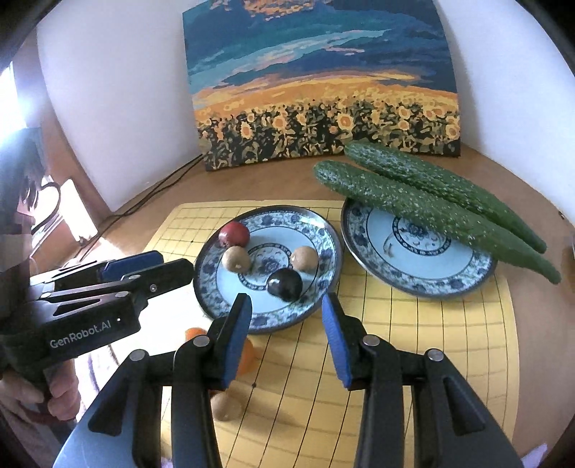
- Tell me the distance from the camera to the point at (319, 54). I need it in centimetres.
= 26.3
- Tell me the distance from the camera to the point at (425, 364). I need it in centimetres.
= 6.0
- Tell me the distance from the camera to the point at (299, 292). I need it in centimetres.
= 17.4
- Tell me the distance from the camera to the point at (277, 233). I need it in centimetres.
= 24.0
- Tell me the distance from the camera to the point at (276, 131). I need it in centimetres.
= 34.8
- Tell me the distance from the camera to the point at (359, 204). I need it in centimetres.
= 23.4
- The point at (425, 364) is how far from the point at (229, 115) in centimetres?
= 42.6
